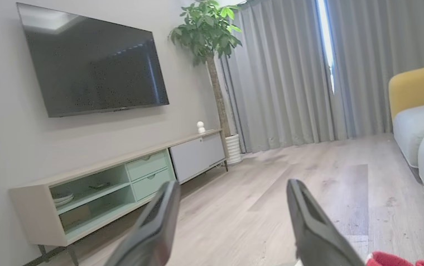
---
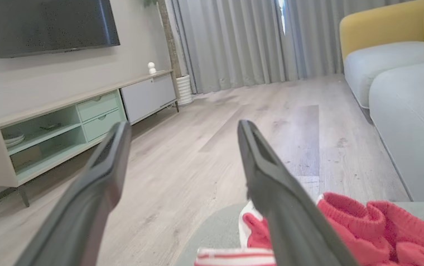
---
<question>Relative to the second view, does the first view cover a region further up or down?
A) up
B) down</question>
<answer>A</answer>
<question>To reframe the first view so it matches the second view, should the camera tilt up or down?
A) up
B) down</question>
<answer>B</answer>
